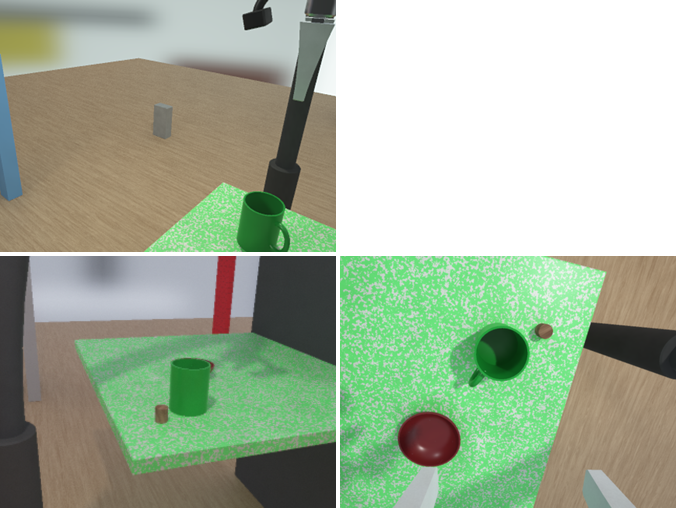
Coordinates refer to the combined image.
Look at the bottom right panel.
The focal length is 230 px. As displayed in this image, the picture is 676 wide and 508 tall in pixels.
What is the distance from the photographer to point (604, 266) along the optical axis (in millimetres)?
1046

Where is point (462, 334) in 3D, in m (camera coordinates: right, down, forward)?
(-0.080, -0.082, 0.404)

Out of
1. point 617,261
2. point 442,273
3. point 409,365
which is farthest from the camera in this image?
point 617,261

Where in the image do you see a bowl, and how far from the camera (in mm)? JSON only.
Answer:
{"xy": [429, 439], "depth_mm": 450}

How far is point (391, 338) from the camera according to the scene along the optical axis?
392 millimetres

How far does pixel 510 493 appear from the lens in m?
0.513

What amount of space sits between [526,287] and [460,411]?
25.6 cm

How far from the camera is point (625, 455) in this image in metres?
1.357

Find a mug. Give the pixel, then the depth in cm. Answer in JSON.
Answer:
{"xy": [499, 354], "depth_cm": 41.7}

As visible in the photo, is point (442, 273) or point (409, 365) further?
point (409, 365)

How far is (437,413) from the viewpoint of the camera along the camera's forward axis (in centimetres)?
40.6

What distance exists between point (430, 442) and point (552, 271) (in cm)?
38.6

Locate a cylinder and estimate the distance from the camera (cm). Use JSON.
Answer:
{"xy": [544, 330], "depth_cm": 38.8}

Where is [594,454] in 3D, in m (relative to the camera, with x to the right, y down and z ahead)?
(0.489, 0.408, 1.332)

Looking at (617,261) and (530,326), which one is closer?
(530,326)

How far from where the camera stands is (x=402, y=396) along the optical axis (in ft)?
1.389

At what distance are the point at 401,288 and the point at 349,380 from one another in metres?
0.189

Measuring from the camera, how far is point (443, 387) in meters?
0.427

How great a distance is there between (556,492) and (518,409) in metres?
1.131

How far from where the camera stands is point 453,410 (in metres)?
0.443
